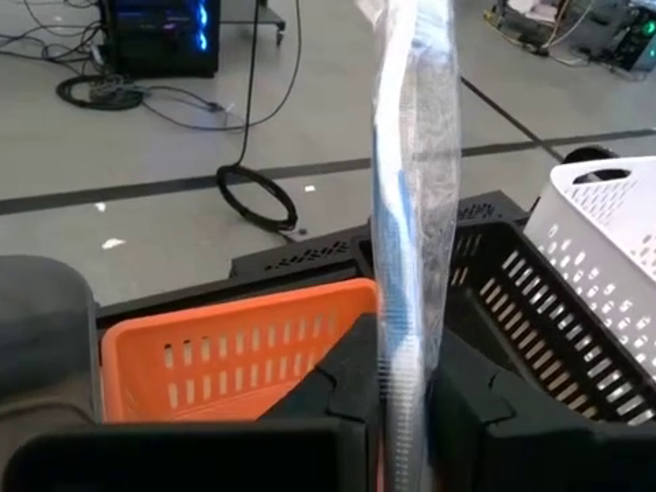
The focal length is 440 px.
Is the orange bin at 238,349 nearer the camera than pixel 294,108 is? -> Yes.
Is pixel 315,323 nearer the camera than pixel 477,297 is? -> Yes.
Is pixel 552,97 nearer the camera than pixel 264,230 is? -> No.
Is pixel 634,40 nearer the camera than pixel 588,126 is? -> No.
